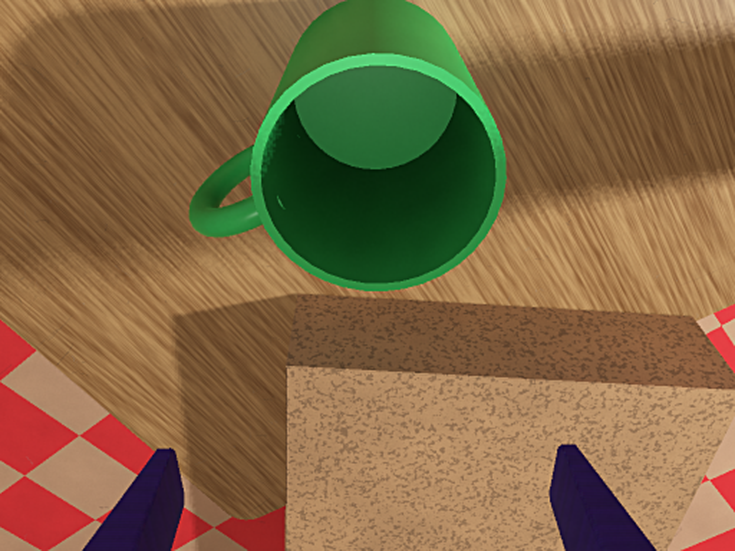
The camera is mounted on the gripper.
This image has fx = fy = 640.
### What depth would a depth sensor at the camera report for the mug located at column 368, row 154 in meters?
0.281

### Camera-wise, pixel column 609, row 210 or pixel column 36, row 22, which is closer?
pixel column 36, row 22

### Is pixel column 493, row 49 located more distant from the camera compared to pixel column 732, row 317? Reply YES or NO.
NO

